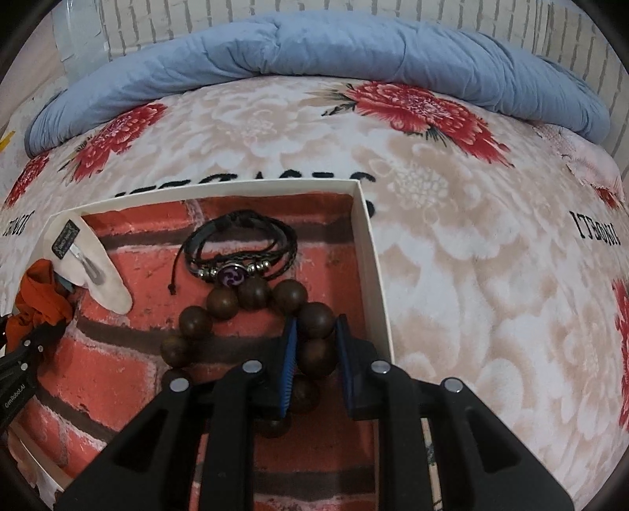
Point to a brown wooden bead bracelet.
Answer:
(224, 301)

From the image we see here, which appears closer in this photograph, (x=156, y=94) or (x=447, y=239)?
(x=447, y=239)

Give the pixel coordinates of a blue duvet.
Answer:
(354, 51)

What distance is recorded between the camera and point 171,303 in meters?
0.14

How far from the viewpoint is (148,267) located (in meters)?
0.15

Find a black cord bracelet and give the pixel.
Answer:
(240, 252)

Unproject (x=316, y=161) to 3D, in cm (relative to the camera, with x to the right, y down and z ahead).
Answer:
(0.1, -8.8, 20.9)

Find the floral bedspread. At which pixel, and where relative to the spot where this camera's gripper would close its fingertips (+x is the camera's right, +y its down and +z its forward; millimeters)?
(472,275), offset (113, -23, 20)

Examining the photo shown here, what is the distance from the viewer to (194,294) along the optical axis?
0.461ft

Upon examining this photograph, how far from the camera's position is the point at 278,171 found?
202 millimetres

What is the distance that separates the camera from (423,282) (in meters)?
0.15

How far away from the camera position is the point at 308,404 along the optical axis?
9.7 centimetres

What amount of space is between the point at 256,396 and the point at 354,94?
0.41 meters

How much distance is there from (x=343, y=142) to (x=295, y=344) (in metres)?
0.20

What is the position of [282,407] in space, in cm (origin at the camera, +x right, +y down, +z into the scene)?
(-1.0, 4.5, 6.3)

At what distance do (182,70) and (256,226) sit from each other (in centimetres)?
46.6

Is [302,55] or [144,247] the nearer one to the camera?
[144,247]

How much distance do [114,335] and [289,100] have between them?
14.11 inches

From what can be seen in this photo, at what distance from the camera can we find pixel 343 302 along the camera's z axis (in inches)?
5.54

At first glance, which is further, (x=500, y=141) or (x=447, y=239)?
(x=500, y=141)

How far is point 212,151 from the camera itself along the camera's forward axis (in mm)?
226
